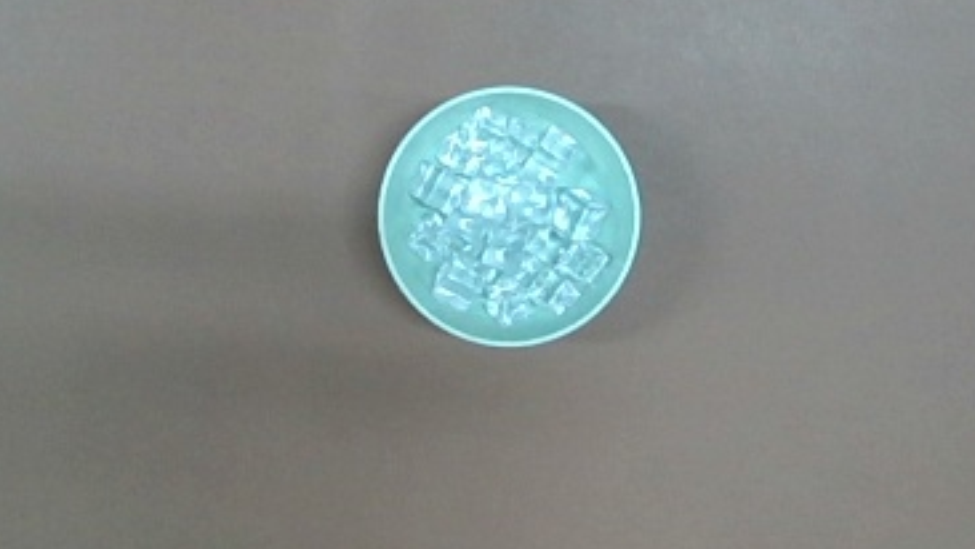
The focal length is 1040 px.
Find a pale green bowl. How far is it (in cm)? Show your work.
Pixel: (603, 171)
Endpoints: (379, 215), (640, 215)
Size in the image = 640 - 379 = 261 px
Real size ≈ 13.7 cm
Distance = focal length × real size / size in the image = 1040 × 13.7 / 261 = 54.6 cm
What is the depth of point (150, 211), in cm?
58.4
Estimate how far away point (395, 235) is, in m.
0.545
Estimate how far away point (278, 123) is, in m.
0.577
